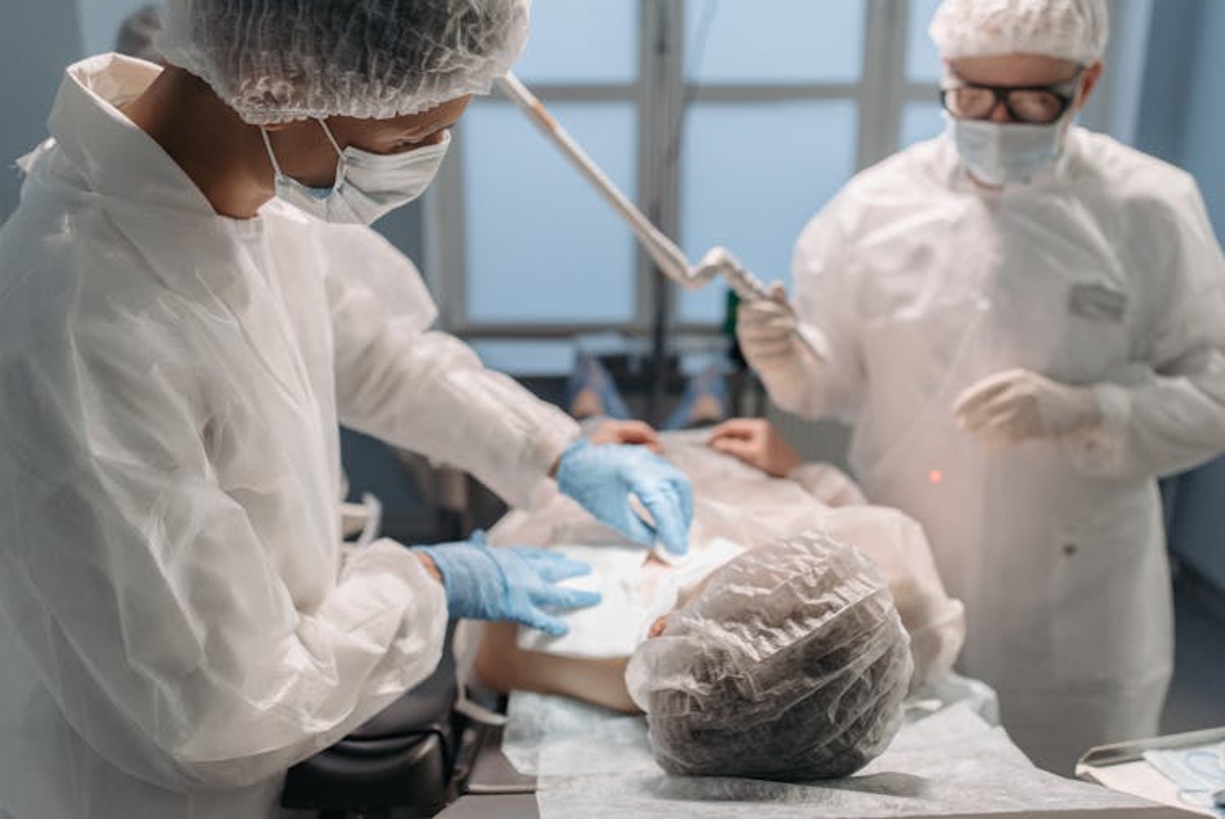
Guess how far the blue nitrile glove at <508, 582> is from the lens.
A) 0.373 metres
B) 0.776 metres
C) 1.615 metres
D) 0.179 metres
C
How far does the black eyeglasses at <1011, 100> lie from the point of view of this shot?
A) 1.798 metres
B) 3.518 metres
A
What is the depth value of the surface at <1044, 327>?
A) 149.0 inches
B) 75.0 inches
B
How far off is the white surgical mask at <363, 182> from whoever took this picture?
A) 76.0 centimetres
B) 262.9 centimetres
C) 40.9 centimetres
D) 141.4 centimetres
D
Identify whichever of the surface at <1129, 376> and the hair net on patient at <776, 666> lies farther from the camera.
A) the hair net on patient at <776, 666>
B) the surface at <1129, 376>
B
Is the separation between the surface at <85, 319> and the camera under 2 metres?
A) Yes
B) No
A
